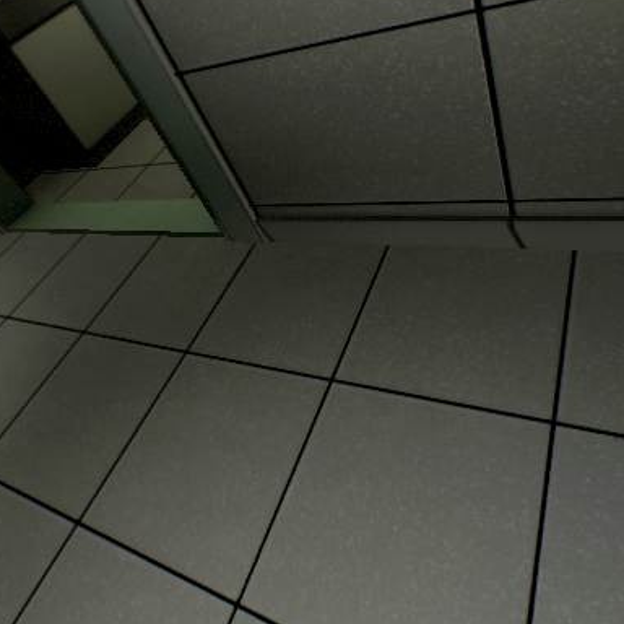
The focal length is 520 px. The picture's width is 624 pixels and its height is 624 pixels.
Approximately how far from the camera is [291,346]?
1.45m

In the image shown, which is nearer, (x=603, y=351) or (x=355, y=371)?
(x=603, y=351)

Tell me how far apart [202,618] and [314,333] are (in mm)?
673

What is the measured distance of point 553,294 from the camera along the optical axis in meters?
1.26

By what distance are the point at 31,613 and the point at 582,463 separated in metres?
1.20

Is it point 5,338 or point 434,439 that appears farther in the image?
point 5,338

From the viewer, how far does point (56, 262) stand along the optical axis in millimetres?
2264

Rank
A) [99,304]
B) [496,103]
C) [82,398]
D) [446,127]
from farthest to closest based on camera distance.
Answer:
1. [99,304]
2. [82,398]
3. [446,127]
4. [496,103]

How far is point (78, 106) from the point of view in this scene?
265 cm

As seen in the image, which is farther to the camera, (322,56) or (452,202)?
(452,202)

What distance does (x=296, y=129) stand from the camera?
4.46 feet

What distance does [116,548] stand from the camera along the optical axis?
1264mm

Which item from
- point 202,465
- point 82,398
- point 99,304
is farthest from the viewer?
point 99,304

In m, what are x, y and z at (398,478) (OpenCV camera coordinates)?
(0.17, 0.33, 1.12)

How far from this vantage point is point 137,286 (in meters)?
1.91

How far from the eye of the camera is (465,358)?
1.24 metres

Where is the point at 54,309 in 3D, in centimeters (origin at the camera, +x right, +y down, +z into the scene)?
(-100, -2, 202)

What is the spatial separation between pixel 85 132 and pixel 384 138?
82.7 inches

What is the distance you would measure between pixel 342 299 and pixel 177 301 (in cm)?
61

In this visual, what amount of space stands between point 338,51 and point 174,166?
5.07ft

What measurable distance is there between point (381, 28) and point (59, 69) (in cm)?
220

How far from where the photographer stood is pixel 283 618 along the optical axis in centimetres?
105

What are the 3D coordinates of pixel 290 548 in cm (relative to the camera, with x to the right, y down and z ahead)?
(-5, 46, 112)
